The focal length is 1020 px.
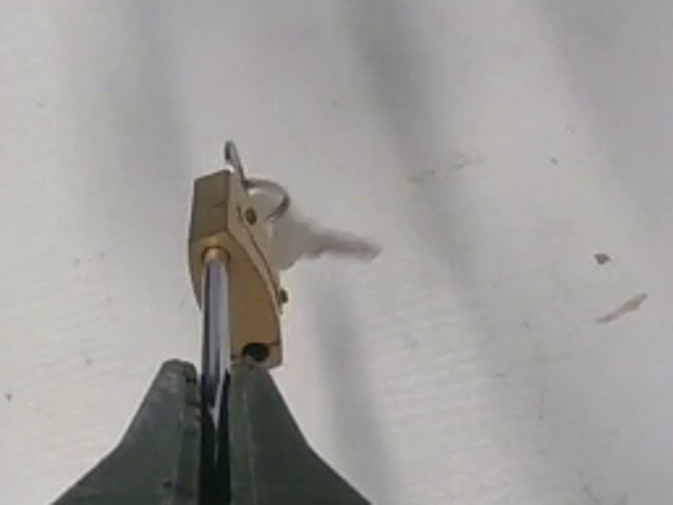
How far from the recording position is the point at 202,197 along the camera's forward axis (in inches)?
7.31

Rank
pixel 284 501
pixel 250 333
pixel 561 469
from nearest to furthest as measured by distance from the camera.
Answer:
pixel 284 501 → pixel 250 333 → pixel 561 469

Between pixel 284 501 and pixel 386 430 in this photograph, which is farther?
pixel 386 430

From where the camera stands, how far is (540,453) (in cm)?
29.1

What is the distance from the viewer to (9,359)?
0.331 m

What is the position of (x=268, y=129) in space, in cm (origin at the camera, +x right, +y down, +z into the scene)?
(-2.4, -4.2, 34.7)

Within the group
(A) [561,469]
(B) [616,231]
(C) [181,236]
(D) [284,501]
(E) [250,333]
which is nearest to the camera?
(D) [284,501]

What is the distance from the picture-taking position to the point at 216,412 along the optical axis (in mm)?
124

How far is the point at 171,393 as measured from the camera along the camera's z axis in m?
0.126

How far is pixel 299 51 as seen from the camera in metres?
0.356

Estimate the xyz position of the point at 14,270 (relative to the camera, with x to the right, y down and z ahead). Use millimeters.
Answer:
(-112, 6, 343)

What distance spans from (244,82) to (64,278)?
0.303 feet

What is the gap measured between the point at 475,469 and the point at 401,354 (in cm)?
4.0

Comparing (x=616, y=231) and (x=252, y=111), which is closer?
(x=616, y=231)

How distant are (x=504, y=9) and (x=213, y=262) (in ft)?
0.697

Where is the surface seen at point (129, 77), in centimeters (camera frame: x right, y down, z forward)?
(-7.5, -6.4, 36.6)

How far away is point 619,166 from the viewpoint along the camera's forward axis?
32.0 cm

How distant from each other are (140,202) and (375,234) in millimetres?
82

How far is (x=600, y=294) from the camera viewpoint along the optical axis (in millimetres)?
306

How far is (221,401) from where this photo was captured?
126mm

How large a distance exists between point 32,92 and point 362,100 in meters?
0.124

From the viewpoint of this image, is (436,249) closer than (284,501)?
No
